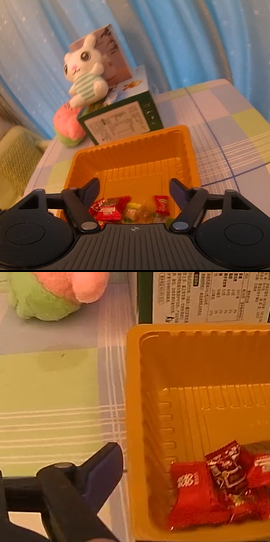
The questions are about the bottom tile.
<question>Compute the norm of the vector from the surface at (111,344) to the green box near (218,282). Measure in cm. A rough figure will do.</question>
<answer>15 centimeters</answer>
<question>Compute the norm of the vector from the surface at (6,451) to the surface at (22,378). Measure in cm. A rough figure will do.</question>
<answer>10 centimeters</answer>
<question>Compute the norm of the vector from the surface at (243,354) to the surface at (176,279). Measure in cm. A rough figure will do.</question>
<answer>11 centimeters</answer>
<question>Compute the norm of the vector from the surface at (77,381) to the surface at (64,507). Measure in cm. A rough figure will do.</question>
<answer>31 centimeters</answer>
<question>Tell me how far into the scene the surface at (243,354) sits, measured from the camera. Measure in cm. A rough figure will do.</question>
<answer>34 centimeters</answer>
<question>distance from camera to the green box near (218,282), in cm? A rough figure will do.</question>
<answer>37 centimeters</answer>
